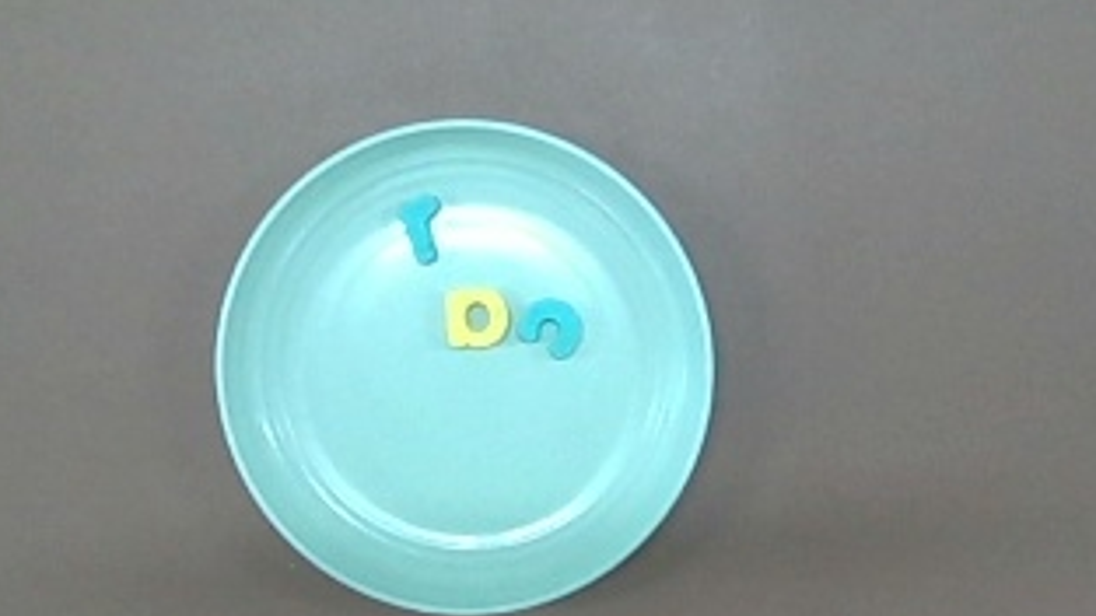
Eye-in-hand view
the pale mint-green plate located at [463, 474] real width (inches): 8
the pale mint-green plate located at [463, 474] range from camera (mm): 564
